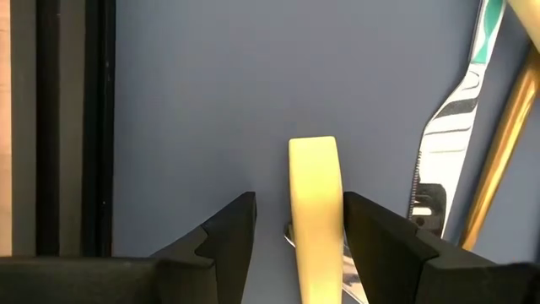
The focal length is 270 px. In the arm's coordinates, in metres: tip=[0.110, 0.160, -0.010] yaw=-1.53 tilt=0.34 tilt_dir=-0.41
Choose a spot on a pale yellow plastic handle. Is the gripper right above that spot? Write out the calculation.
Pale yellow plastic handle: pixel (316, 211)
Where the gripper would land: (297, 202)
Offset right in the image ≈ 0.004 m
Offset up in the image ≈ -0.001 m
Image right, in the arm's axes = (cos(yaw), sin(yaw)) = (cos(-1.53), sin(-1.53)) = (0.041, -0.999)
Image up, in the arm's axes = (-sin(yaw), cos(yaw)) = (0.999, 0.041)
Move = offset right * image right + offset up * image up = 0.004 * (0.041, -0.999) + (-0.001) * (0.999, 0.041) = (-0.001, -0.004) m
New position = tip + move = (0.110, 0.160) + (-0.001, -0.004) = (0.109, 0.156) m
Distance to move = sqrt((-0.001)^2 + (-0.004)^2) = 0.004 m
Lined up (within 0.02 m)? 0.004 < 0.02, so yes
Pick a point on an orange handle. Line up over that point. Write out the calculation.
Orange handle: pixel (499, 143)
Where the gripper would land: (297, 202)
Offset right in the image ≈ 0.088 m
Offset up in the image ≈ 0.023 m
Image right, in the arm's axes = (cos(yaw), sin(yaw)) = (cos(-1.53), sin(-1.53)) = (0.041, -0.999)
Image up, in the arm's axes = (-sin(yaw), cos(yaw)) = (0.999, 0.041)
Move = offset right * image right + offset up * image up = 0.088 * (0.041, -0.999) + 0.023 * (0.999, 0.041) = (0.027, -0.087) m
New position = tip + move = (0.110, 0.160) + (0.027, -0.087) = (0.137, 0.073) m
Distance to move = sqrt(0.027^2 + (-0.087)^2) = 0.091 m
Lined up to begin with (within 0.02 m)? 0.091 >= 0.02, so no
